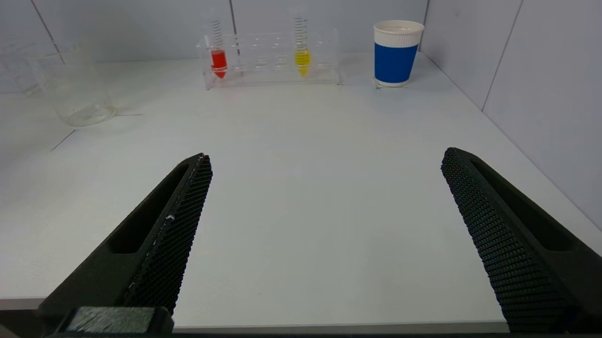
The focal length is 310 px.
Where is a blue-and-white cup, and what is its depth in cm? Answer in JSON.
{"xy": [398, 33], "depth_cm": 45.4}
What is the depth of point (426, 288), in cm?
22.9
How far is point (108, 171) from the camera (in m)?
0.362
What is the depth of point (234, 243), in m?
0.270
